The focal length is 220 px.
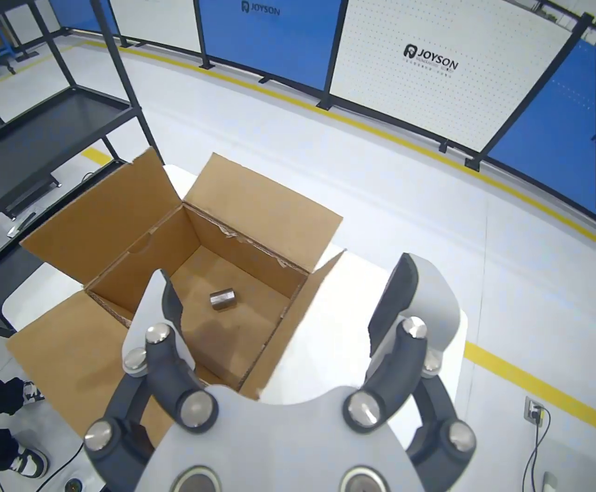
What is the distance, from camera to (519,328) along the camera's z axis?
1.181 metres

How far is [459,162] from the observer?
193.8cm

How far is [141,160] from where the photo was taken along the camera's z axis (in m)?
0.347

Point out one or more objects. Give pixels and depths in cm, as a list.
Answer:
- black metal rack [56, 131]: 59.8 cm
- open cardboard box [261, 205]: 42.3 cm

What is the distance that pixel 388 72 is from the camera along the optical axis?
5.887 feet

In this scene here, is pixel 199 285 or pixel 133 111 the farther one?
pixel 133 111

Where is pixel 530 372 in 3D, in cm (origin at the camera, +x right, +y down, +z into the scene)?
(123.3, 65.1, 106.1)

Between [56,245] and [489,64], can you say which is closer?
[56,245]

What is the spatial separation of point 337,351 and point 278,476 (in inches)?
18.79

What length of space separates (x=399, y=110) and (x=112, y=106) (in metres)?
2.157

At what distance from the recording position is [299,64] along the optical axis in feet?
6.778

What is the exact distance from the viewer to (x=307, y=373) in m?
0.455

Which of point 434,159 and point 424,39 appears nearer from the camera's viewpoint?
point 424,39

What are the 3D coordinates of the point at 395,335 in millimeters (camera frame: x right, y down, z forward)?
(34, 30, 74)

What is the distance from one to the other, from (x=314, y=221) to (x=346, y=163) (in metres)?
1.561

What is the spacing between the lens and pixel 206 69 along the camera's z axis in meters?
2.359

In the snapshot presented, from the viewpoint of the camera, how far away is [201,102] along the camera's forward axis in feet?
6.579
